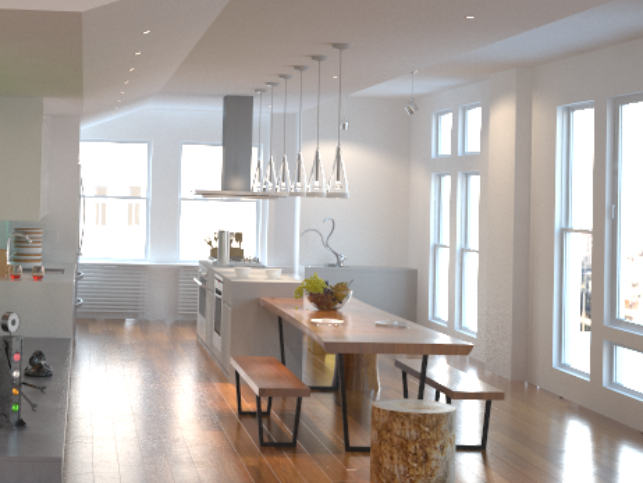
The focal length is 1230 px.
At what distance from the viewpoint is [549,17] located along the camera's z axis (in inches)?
262

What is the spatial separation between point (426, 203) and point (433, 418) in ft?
24.4

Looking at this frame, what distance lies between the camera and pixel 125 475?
22.2 feet

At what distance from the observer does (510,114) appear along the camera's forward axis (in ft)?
36.4

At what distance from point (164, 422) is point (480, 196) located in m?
4.98

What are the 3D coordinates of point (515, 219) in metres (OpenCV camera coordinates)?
(1.66, -0.20, 10.97)

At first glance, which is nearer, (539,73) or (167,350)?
(539,73)

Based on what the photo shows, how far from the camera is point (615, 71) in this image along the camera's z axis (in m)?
9.25

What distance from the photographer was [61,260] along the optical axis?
12065 mm

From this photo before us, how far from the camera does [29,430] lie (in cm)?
595

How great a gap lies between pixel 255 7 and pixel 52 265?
5889mm

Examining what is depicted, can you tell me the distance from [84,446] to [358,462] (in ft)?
5.37

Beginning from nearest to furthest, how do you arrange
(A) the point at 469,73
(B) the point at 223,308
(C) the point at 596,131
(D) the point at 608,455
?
(D) the point at 608,455, (C) the point at 596,131, (B) the point at 223,308, (A) the point at 469,73

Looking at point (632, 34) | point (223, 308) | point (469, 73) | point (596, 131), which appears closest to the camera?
point (632, 34)

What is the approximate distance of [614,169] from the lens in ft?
30.9

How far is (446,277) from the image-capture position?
537 inches

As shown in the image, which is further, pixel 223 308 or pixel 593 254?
pixel 223 308

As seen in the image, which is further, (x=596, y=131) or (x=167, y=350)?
(x=167, y=350)

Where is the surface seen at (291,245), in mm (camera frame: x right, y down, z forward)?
(-369, 47, 15042)

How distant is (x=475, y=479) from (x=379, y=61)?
3221mm

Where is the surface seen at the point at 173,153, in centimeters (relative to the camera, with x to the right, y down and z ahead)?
(-179, -106, 1482)

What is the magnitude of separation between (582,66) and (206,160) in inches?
245

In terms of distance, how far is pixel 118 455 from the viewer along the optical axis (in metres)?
7.23
